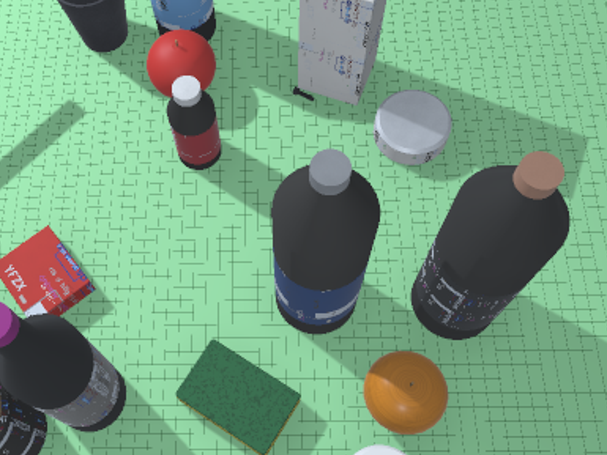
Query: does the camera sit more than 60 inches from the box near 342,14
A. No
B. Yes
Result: A
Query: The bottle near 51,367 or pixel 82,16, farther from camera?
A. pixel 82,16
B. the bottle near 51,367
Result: A
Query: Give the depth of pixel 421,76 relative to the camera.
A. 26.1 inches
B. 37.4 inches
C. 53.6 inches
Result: B
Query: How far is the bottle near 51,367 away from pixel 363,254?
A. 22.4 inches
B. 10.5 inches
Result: B
